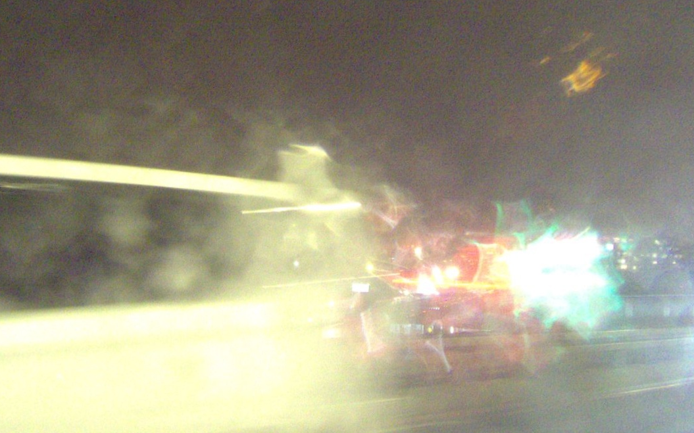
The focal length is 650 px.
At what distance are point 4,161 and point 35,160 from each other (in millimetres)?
127

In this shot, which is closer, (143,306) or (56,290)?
(56,290)

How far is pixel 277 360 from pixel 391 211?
1157 millimetres

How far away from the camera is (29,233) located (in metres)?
2.29

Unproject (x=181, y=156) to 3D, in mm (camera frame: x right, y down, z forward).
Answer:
(-729, -259, 2823)

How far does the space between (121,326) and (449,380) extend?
669cm

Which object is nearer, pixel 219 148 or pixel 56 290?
pixel 56 290

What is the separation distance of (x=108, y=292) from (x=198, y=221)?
56 cm

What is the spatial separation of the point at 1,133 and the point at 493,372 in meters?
8.28

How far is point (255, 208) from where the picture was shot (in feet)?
10.0

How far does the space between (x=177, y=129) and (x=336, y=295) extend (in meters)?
1.12

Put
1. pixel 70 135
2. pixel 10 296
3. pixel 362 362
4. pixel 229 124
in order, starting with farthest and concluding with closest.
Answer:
1. pixel 362 362
2. pixel 229 124
3. pixel 70 135
4. pixel 10 296

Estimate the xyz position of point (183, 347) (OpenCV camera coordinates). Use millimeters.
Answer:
(-686, 530, 2626)

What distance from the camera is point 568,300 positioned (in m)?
16.0

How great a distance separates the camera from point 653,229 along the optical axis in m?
63.4

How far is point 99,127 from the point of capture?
256 centimetres

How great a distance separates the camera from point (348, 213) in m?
3.43

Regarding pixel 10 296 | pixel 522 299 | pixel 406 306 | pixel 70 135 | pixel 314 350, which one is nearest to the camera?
pixel 10 296

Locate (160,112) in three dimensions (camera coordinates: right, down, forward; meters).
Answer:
(-0.82, -0.44, 2.81)

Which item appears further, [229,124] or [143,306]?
[229,124]

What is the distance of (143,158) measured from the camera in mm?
2759

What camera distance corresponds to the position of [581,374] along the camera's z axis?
10.1 m

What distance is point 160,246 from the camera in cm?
277
